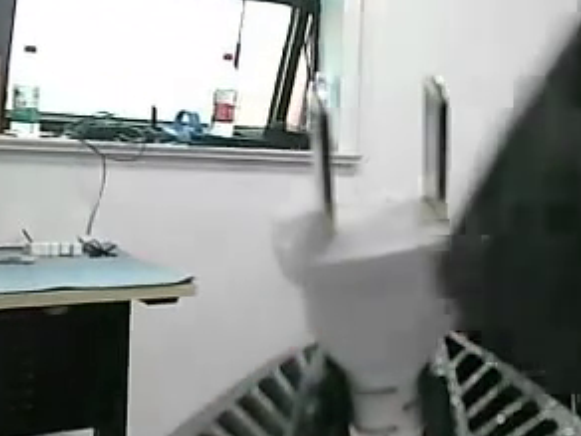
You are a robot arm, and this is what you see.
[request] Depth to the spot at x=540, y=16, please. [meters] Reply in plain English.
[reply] The camera is separated from the spot at x=540, y=16 by 2.623 meters.
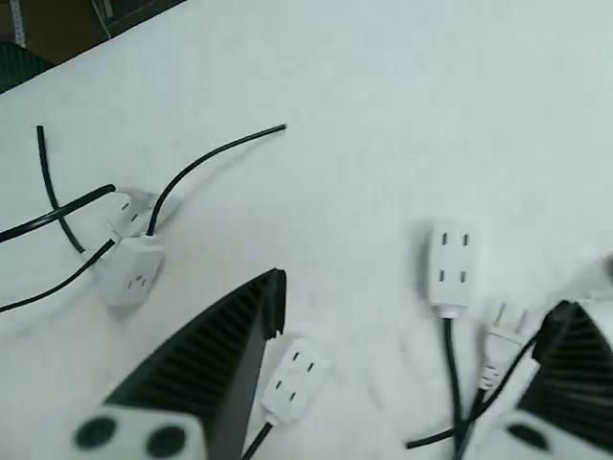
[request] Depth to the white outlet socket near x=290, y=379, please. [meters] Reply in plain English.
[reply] The camera is separated from the white outlet socket near x=290, y=379 by 0.307 meters.
